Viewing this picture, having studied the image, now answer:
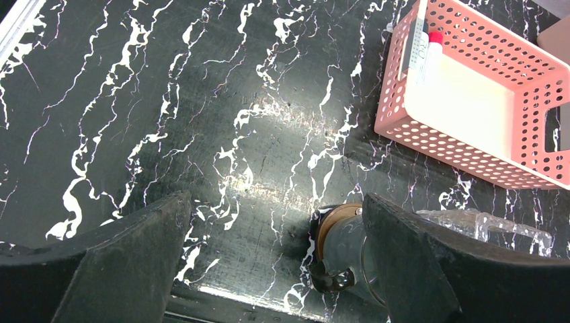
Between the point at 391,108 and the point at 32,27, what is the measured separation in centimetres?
42.7

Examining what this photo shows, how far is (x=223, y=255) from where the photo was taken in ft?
1.068

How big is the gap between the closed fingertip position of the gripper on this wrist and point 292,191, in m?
0.217

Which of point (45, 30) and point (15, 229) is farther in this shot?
point (45, 30)

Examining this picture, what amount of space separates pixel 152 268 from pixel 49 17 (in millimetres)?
361

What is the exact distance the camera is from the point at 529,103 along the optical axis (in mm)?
492

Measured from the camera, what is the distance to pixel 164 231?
11.6 cm

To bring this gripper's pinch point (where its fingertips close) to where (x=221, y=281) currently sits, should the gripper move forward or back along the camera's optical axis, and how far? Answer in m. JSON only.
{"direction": "forward", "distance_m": 0.170}

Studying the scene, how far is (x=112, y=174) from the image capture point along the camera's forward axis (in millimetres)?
308

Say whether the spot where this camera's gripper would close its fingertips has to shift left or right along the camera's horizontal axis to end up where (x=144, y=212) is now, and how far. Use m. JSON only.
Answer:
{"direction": "left", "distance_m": 0.050}

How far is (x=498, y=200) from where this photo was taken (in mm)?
467

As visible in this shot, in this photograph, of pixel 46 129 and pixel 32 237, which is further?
pixel 46 129

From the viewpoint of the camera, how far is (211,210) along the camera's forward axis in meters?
0.331

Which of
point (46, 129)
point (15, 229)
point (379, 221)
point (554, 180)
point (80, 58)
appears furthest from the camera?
point (554, 180)

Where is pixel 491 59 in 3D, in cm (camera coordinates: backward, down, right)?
(-47.4, -17.3, 34.9)

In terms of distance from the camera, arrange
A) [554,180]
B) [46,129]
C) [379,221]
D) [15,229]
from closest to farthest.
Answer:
[379,221] → [15,229] → [46,129] → [554,180]

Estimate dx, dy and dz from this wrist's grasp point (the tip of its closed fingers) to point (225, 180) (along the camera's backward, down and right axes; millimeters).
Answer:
(-193, 1, -62)

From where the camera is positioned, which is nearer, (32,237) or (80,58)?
(32,237)

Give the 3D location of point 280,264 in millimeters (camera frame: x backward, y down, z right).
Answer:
(-342, 117, 1)

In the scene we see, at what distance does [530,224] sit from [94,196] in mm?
639

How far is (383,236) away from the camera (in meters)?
0.120

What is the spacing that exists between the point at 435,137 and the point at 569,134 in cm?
38.4

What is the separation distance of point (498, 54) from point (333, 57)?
0.277 m

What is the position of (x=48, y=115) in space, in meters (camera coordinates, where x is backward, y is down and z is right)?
(-0.300, -0.051, -0.242)

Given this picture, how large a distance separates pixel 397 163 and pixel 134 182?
34.6 centimetres

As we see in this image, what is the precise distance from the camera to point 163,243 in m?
0.116

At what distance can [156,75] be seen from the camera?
13.45 inches
